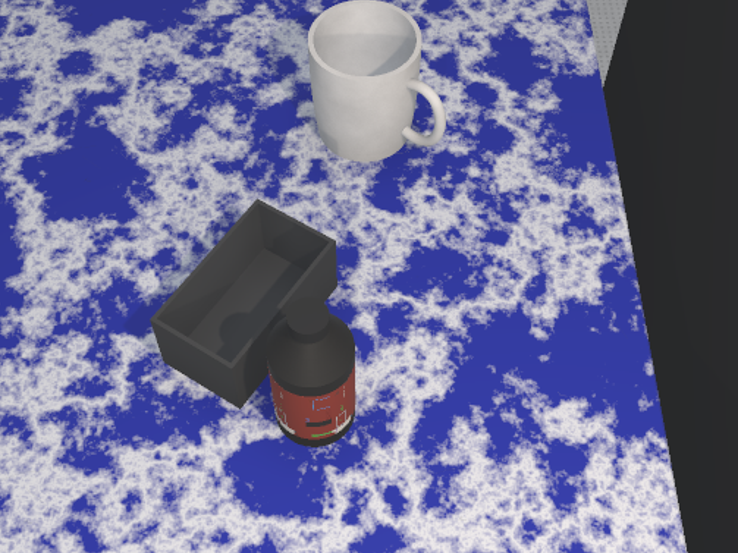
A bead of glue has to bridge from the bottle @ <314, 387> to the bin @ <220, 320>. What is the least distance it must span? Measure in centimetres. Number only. 2
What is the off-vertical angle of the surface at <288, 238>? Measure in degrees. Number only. 0
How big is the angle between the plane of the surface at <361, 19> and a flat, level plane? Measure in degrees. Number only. 90
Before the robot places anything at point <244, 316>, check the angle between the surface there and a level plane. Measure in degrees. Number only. 0
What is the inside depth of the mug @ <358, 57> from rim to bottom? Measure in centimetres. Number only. 11
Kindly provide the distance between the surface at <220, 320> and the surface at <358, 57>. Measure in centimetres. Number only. 29
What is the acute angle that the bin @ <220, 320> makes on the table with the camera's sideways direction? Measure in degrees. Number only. 57
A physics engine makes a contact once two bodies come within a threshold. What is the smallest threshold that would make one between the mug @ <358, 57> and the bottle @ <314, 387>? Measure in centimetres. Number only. 22
